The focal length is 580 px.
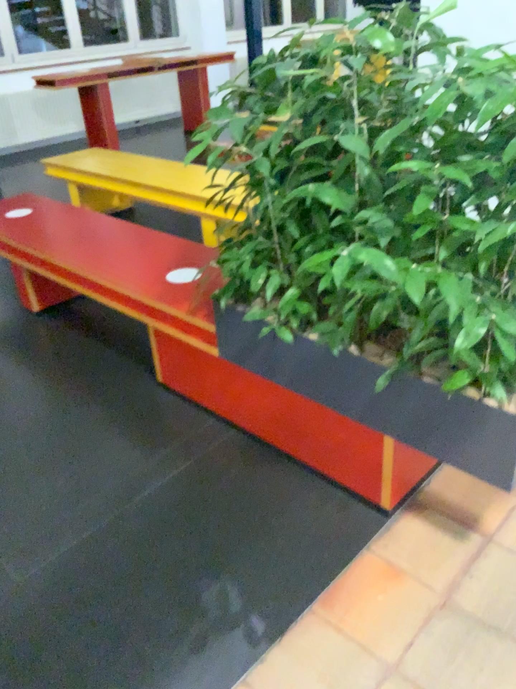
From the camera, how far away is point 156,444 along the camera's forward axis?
2105mm

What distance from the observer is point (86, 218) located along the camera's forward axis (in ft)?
10.2

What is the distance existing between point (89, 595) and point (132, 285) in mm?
1159

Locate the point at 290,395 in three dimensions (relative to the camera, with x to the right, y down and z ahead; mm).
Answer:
(104, 182, 1795)

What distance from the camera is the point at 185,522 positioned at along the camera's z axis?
176 centimetres

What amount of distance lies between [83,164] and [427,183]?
3.65 m

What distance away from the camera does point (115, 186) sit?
385 centimetres

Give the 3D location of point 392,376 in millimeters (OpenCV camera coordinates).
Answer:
(337, 99, 1438)

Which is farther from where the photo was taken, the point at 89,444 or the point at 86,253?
the point at 86,253

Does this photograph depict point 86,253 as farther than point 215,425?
Yes

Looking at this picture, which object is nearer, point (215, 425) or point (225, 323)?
point (225, 323)

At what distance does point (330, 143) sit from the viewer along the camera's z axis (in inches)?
57.6

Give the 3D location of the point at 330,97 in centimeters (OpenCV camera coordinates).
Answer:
(18, -59, 143)

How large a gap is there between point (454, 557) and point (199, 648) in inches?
28.4

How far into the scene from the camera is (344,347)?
1.52m

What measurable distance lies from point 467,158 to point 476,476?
74cm

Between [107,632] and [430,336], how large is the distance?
1.08m

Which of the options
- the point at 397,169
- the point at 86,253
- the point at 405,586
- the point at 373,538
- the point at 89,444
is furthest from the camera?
the point at 86,253

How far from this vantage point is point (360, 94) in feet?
4.52

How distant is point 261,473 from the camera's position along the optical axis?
1.93 meters

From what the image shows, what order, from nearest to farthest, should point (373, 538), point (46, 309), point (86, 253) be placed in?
point (373, 538) < point (86, 253) < point (46, 309)

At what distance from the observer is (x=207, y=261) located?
2.33 metres

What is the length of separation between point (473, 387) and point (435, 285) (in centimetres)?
27
